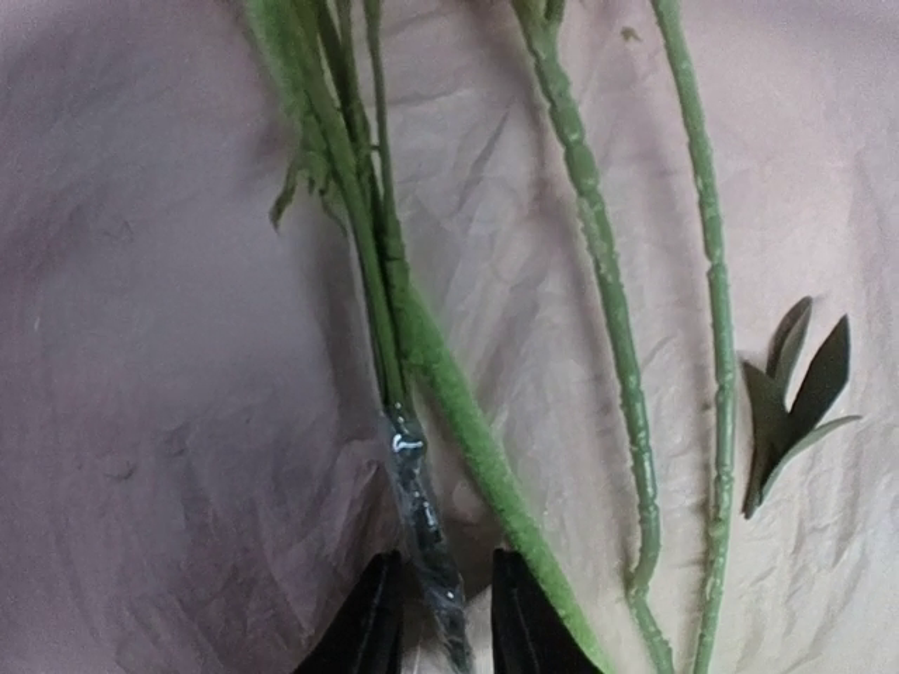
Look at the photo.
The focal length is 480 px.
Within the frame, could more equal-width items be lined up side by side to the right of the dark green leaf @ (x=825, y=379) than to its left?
no

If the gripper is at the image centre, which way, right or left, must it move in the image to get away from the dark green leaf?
left

